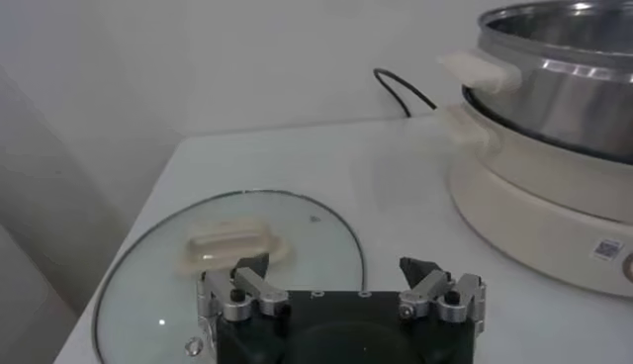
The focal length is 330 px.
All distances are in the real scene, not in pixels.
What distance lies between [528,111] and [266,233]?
0.882 feet

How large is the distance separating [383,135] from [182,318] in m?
0.447

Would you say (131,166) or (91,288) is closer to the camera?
(131,166)

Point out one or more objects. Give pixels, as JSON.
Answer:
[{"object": "glass lid", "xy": [232, 259]}]

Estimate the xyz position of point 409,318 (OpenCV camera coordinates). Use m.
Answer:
(0.041, 0.060, 0.146)

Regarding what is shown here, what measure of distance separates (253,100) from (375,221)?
0.337 m

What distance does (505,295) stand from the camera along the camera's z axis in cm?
32.5

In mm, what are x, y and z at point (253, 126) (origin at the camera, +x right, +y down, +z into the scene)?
(-126, -112, 634)

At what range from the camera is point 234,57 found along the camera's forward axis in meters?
0.559

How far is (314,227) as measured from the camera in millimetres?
408

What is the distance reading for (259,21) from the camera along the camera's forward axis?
53.1 cm

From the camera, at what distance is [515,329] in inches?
11.66

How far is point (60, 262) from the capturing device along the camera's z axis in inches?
30.59

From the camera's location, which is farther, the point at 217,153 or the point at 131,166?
the point at 131,166

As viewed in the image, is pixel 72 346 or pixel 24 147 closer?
pixel 72 346

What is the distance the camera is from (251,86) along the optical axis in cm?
59.2

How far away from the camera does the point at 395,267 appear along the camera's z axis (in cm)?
36.0

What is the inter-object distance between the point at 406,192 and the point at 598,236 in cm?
22.1
